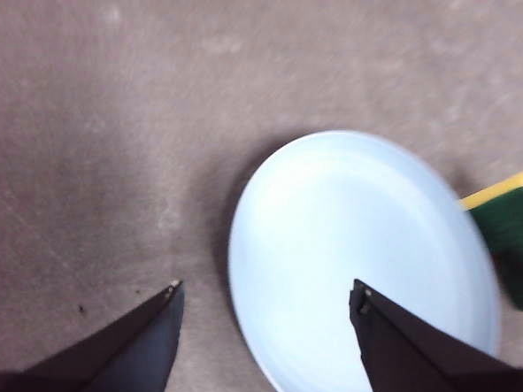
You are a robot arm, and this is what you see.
Only counting the approach direction, the sponge near <507, 210> is forward of the fingertip plane by 20.7 centimetres.
In the left-right direction, the plate near <341, 207> is displaced from the claw by 5.5 centimetres right.
The plate near <341, 207> lies ahead of the gripper tips, along the gripper axis, by 16.7 centimetres.
To line the gripper up with the sponge near <507, 210>, it needs to move 20.3 centimetres right.
